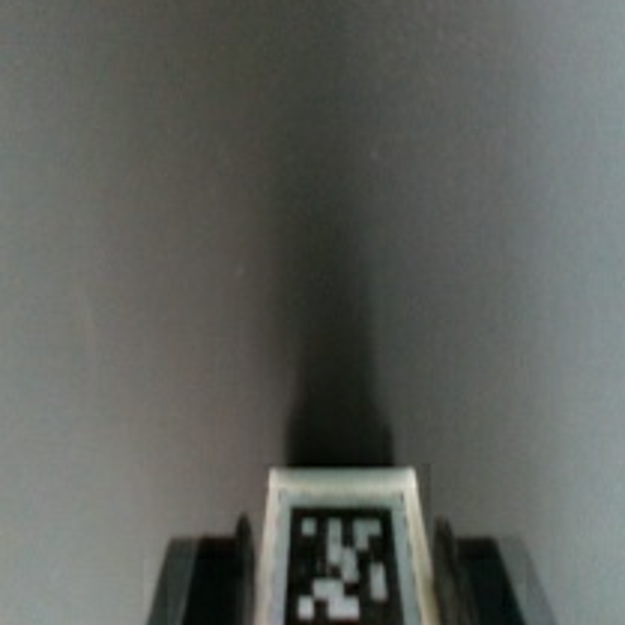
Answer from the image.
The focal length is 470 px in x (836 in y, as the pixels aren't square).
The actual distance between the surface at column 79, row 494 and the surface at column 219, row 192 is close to 6 cm.
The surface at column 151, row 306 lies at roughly 12 cm from the camera.
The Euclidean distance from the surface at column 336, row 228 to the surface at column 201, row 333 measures 4 cm.
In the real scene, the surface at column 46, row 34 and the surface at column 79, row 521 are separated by 7 cm, point to point.
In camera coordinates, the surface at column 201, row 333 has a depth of 12 cm.
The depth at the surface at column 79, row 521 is 13 cm.
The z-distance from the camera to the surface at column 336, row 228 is 11 cm.
